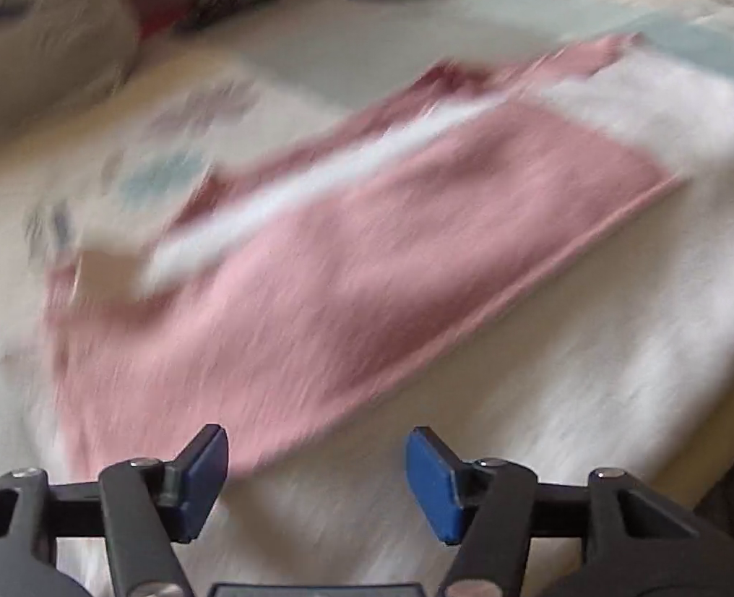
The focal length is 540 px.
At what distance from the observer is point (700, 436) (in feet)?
0.558

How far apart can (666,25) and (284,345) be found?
53.2 cm

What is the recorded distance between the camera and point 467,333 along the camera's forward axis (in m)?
0.191

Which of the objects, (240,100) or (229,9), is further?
(229,9)

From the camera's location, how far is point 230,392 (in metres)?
0.195

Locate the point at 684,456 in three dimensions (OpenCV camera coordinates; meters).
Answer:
(0.117, 0.056, 0.166)

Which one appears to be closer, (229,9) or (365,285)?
(365,285)

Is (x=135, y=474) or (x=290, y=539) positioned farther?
(x=290, y=539)

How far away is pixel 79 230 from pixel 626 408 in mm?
343

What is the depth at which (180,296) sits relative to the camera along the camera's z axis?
23.6 centimetres

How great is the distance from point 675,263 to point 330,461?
0.169 meters

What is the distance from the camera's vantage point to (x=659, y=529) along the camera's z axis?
0.250 ft

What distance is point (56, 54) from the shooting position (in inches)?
19.53

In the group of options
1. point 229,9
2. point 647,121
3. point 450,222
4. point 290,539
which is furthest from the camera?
point 229,9

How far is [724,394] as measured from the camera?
0.172 metres

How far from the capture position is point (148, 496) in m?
0.086

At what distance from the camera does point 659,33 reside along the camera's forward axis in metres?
0.439

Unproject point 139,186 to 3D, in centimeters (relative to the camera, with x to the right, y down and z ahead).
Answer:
(-16.6, -8.3, 36.4)

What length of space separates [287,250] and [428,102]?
184 millimetres

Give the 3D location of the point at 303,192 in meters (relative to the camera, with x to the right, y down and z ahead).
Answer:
(-0.033, -0.056, 0.281)

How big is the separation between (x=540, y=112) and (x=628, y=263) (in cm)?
12.8

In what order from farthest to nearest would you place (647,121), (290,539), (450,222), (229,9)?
(229,9)
(647,121)
(450,222)
(290,539)

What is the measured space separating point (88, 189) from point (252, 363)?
27.0cm
